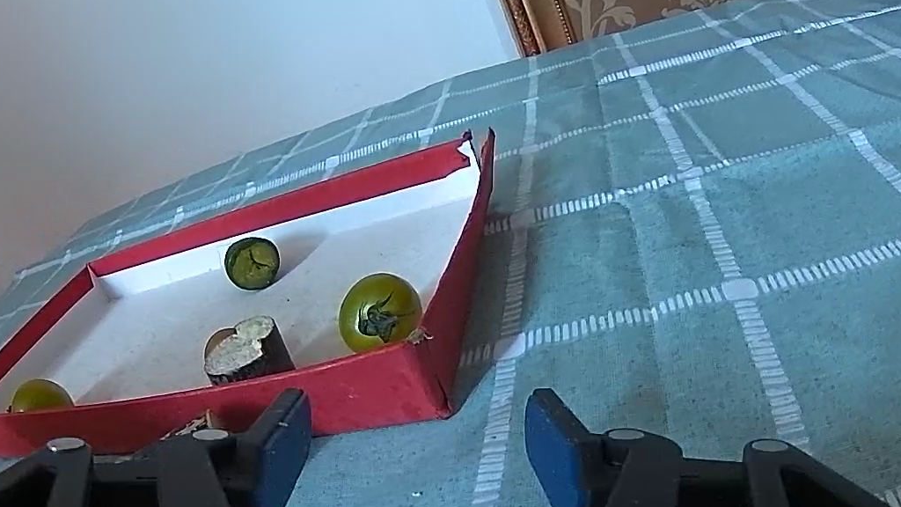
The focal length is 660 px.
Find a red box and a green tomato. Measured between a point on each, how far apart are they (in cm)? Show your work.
Red box: at (392, 384), depth ~ 21.2 cm
Green tomato: at (378, 312), depth ~ 24.4 cm
Difference across the image ~ 2.1 cm
Depth difference = 24.4 - 21.2 = 3.2 cm
Distance = sqrt(difference across the image**2 + depth difference**2) = sqrt(2.1**2 + 3.2**2) = 3.8 cm
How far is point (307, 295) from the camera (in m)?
0.343
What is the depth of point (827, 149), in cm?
26.8
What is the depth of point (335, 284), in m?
0.341
